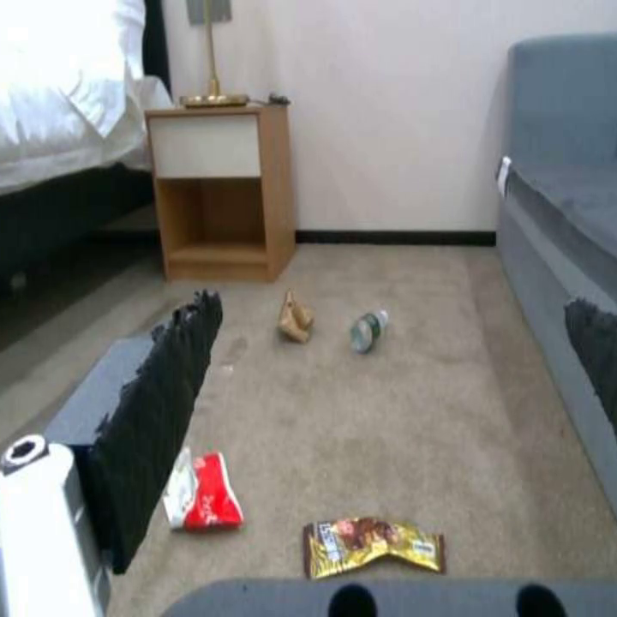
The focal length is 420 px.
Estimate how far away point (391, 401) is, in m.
0.90
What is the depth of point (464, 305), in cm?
127.2
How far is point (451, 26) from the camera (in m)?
1.54
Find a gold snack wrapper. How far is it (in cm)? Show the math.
Position in the image: (338, 547)
Edges: (303, 549), (444, 544)
Apparent size = √((444 − 303)² + (549 − 544)²) = 141 px
Real size ≈ 20.6 cm
Depth = focal length × real size / apparent size = 420 × 20.6 / 141 = 61.4 cm
